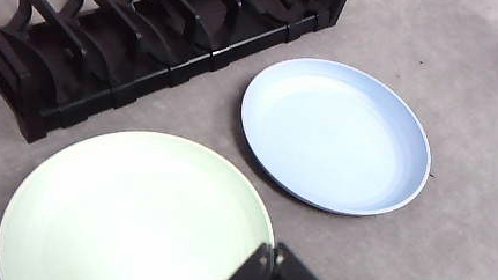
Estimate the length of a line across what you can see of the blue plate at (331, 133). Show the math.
Real span ≈ 20.1 cm
Edge pixels: (245, 92), (425, 182)
Span in pixels = √((425 − 245)² + (182 − 92)²) = 201 px
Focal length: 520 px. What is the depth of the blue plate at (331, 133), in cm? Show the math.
Distance from the camera = focal length × real span / span in pixels = 520 × 20.1 / 201 = 52.0 cm
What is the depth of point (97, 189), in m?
0.431
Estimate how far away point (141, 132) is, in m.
0.453
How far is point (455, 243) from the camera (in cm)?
50.7
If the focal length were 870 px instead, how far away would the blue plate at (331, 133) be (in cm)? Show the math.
Distance from the camera = focal length × real span / span in pixels = 870 × 20.1 / 201 = 87.0 cm
